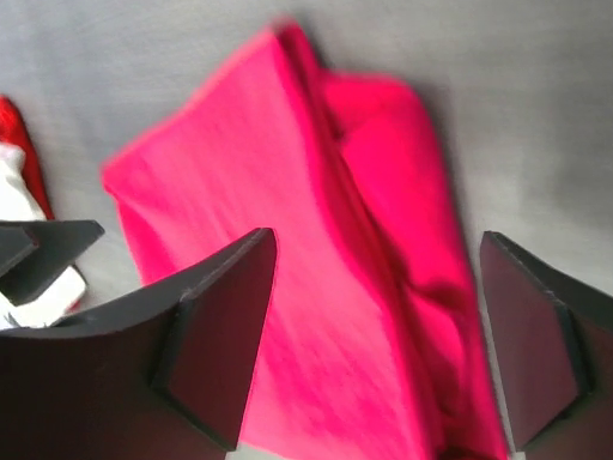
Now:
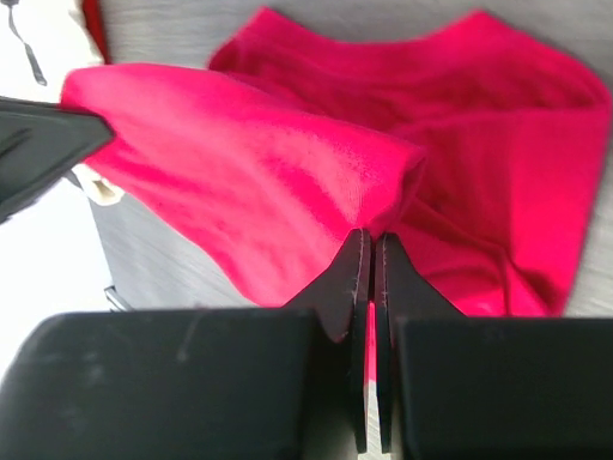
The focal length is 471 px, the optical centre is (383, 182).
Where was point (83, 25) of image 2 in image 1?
[22, 189]
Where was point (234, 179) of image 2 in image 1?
hidden
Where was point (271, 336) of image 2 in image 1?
on the gripper
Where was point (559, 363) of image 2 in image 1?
on the gripper
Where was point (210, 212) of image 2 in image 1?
hidden
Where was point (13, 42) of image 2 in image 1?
out of view
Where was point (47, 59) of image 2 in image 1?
out of view
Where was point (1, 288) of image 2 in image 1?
out of view
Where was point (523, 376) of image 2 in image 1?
on the gripper
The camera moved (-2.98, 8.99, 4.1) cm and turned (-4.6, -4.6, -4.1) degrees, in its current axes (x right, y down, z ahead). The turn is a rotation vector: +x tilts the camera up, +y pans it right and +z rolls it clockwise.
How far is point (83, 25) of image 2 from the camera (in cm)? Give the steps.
In image 1: (22, 189)
Lens distortion: small
Without the rotation = (22, 189) rotated by (4.6, 4.6, 4.1) degrees = (79, 129)
Parallax in y = 129 − 25 = 104 px
Pixels from centre = 129 − 182 = -53 px
Depth = (focal length × move down − pixels from centre × move ahead) ÷ parallax = (471 × 8.99 − (-53) × 4.1) ÷ 104 = (4234.29 − (-217.3)) ÷ 104 = 4451.59 ÷ 104 = 42.8 cm
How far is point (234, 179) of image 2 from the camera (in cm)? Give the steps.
In image 1: hidden, so can't triangulate
Depth ≈ 20.3 cm
